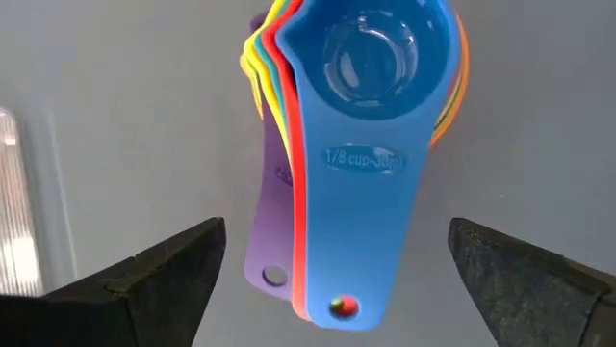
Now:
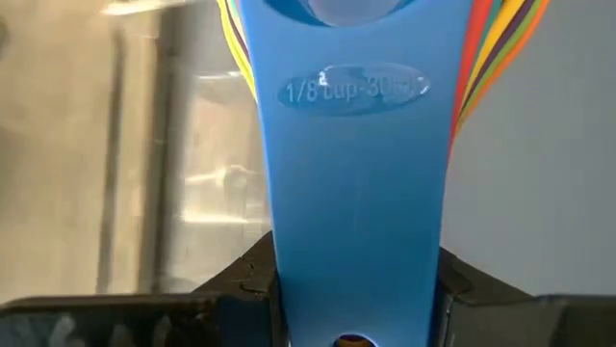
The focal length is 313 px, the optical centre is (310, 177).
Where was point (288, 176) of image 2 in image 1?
moved
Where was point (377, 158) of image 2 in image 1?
moved
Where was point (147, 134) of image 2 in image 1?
out of view
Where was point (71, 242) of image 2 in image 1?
out of view
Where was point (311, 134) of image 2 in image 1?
moved
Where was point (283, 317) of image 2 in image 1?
on the gripper
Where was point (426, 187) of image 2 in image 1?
moved
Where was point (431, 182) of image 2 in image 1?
moved
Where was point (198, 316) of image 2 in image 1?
on the gripper
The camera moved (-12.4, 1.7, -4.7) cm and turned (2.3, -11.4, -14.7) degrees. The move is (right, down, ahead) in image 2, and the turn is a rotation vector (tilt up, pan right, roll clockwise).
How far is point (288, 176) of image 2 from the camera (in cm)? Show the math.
Same point in image 1: it moved, so can't triangulate
Depth ≈ 6.5 cm
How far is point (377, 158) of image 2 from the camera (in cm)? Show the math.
Same point in image 1: it moved, so can't triangulate
Depth ≈ 6.2 cm
